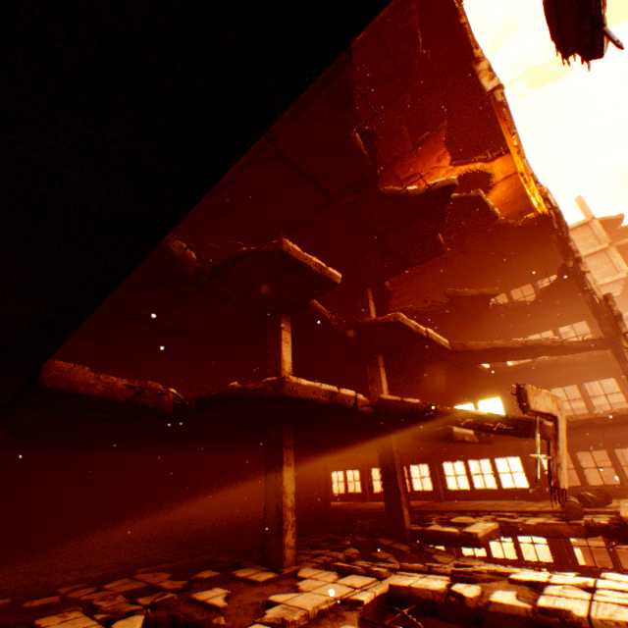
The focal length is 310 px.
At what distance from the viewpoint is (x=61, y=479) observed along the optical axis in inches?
392

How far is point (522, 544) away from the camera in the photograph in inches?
1682

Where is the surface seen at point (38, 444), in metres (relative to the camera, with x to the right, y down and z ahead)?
(-7.01, 3.31, 7.99)

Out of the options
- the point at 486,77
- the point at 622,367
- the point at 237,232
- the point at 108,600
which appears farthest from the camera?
the point at 486,77

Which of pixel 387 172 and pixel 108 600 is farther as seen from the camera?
pixel 387 172

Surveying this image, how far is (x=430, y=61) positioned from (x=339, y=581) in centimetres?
1864

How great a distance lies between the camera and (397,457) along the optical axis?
10641 millimetres

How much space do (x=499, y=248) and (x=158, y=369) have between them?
17412 millimetres

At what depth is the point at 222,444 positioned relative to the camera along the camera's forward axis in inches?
403

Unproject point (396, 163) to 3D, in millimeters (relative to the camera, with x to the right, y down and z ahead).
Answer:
(3992, -7252, 15117)

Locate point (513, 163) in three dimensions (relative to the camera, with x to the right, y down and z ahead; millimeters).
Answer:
(9877, -7450, 15531)

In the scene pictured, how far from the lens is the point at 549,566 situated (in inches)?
560

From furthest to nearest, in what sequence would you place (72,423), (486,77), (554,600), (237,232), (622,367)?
1. (486,77)
2. (622,367)
3. (237,232)
4. (72,423)
5. (554,600)

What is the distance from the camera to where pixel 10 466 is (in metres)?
9.24

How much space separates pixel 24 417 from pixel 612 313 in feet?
45.5

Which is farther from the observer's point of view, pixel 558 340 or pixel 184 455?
pixel 184 455

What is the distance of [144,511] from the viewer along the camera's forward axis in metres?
11.3

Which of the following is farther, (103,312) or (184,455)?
(184,455)

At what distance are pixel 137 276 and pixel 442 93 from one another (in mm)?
16395

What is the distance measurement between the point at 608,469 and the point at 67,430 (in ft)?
140

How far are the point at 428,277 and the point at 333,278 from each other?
1264cm

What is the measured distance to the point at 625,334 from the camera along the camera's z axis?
8.88 metres

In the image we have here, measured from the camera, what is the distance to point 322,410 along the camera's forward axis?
650cm
